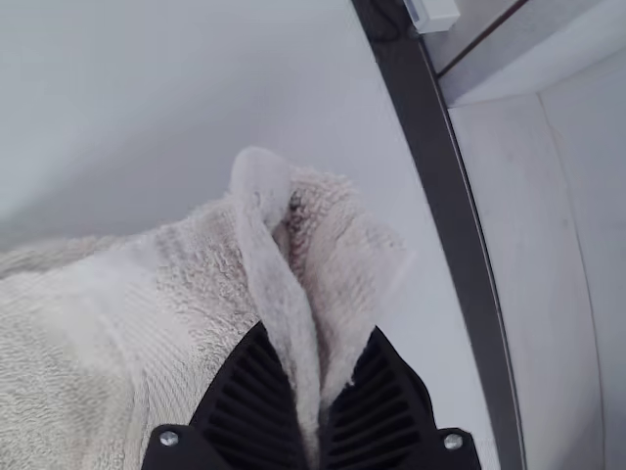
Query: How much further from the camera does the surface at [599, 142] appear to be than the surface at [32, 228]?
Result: About 315 mm.
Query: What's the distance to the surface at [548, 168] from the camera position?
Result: About 542 mm.
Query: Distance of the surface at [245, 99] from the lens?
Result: About 166 mm.
